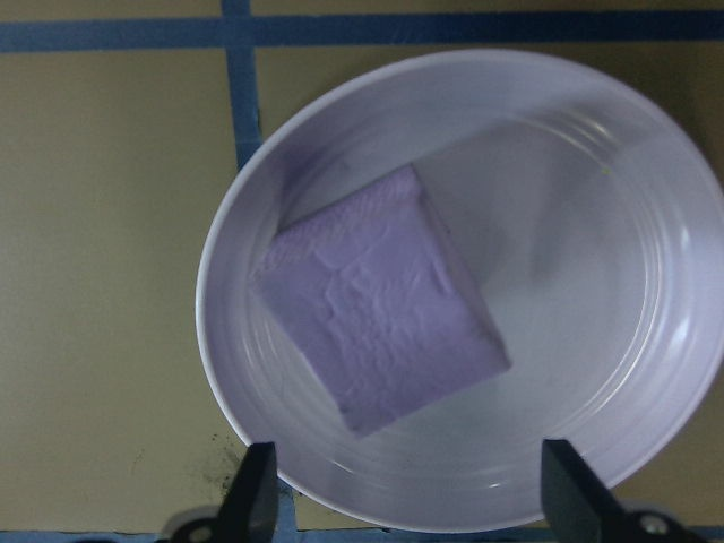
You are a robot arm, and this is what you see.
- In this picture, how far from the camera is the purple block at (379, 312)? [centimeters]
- 15.2 centimeters
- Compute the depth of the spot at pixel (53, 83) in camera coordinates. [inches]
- 7.4 inches
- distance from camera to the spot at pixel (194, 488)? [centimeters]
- 26.0 centimeters
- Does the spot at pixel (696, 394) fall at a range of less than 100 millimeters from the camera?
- no
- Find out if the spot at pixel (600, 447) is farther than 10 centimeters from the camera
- yes
